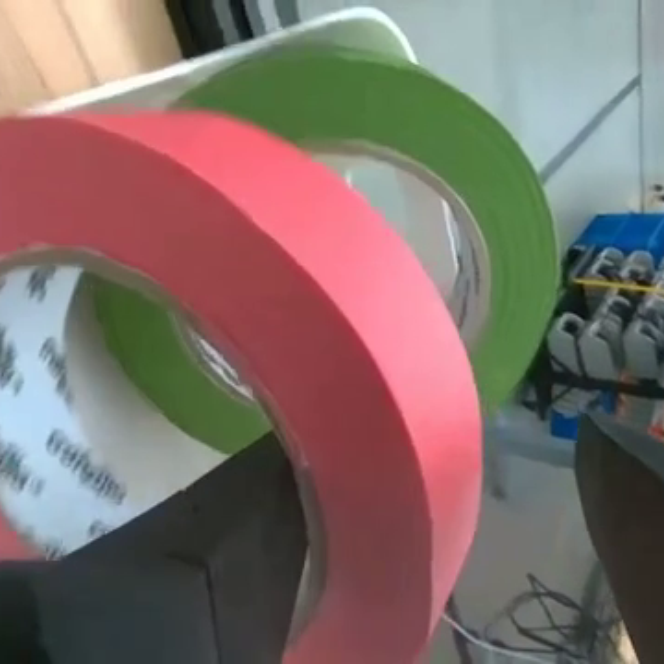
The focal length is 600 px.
Is the green tape within 40 millimetres of the gripper's line of approach?
Answer: No
End effector frame, image vertical: up or down toward the red tape roll?
Answer: Up, toward the red tape roll.
Depth to the red tape roll, please. Answer in millimetres.
Answer: The depth is 78 millimetres.
How far does the hand need to go straight ahead to be even with the green tape? Answer in millimetres.
Answer: Approximately 46 millimetres.
Should the TCP slide left or right to align with the red tape roll?
Answer: Left, no doubt.
